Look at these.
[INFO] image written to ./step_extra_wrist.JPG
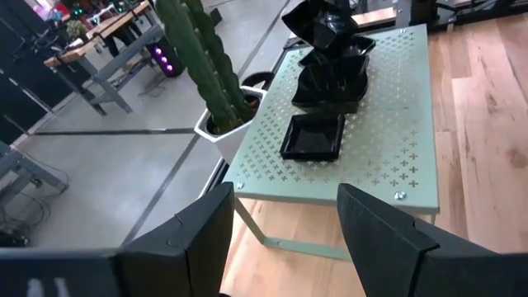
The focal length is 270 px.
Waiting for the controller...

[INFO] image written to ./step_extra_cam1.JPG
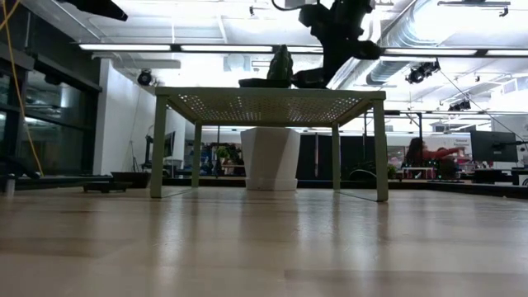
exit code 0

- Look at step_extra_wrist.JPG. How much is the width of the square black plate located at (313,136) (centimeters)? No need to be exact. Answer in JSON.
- {"answer_cm": 6}
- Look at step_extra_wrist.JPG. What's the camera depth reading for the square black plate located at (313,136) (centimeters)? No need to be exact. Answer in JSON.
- {"answer_cm": 31}
